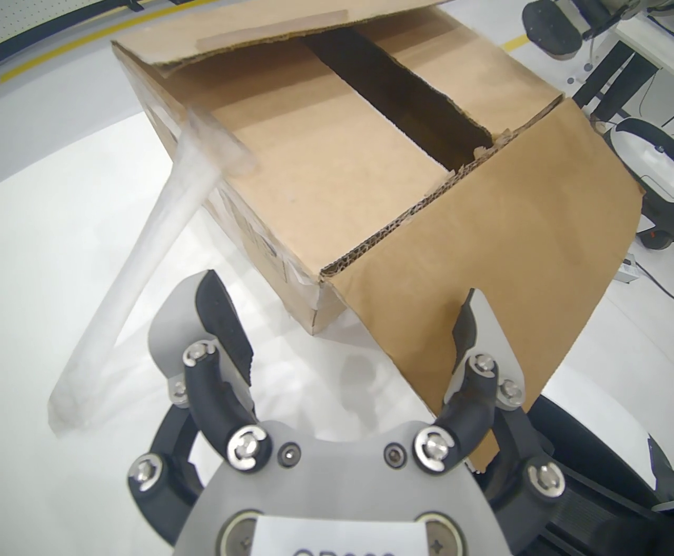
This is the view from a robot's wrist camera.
<question>The point at (97,35) is less than 0.8 m from camera, true? (yes/no)</question>
<answer>No.</answer>
<question>The point at (254,268) is less than 0.15 m from camera, true? (yes/no)</question>
<answer>No.</answer>
<question>The point at (194,158) is less than 0.06 m from camera, true? (yes/no)</question>
<answer>No.</answer>
<question>The point at (178,463) is less than 0.03 m from camera, true? (yes/no)</question>
<answer>No.</answer>
<question>The point at (331,72) is less than 0.081 m from camera, true? (yes/no)</question>
<answer>No.</answer>
<question>The point at (483,517) is less than 0.028 m from camera, true? (yes/no)</question>
<answer>No.</answer>
<question>Quick one: depth of the point at (421,47)? I need it in meters.</question>
<answer>About 0.217 m.</answer>
